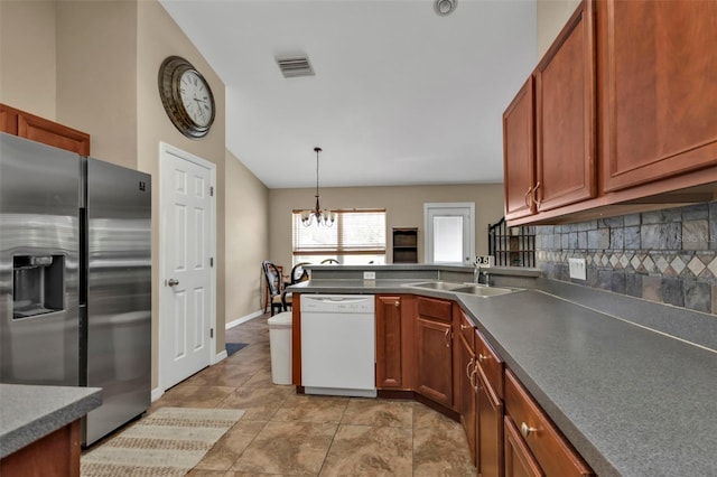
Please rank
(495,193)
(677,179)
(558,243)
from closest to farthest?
1. (677,179)
2. (558,243)
3. (495,193)

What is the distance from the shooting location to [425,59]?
3.34 m

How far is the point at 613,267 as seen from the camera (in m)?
1.49

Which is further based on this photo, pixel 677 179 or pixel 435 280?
pixel 435 280

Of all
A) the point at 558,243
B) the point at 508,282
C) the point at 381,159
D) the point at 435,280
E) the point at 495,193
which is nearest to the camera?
the point at 558,243

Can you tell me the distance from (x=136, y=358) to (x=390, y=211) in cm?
526

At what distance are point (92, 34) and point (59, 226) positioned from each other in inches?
71.3

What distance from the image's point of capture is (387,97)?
13.0 feet

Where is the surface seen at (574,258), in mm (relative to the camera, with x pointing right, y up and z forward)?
(1145, -104, 1828)

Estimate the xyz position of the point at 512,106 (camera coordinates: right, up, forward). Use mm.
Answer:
(868, 742, 1940)

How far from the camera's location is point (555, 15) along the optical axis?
2166 mm

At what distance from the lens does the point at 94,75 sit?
2.64m

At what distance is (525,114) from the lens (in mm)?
1732

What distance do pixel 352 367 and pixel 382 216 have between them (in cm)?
460

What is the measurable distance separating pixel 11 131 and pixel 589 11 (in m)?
3.08

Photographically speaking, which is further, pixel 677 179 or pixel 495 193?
pixel 495 193

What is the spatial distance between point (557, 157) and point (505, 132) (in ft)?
2.56

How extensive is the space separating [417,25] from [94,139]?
9.01 feet

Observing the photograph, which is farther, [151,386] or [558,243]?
[151,386]

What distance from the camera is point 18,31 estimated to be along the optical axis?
249 cm

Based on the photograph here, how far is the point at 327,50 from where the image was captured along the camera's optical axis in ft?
10.7

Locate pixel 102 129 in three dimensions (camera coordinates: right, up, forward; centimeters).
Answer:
(-194, 83, 262)

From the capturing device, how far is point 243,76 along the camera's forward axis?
12.0ft
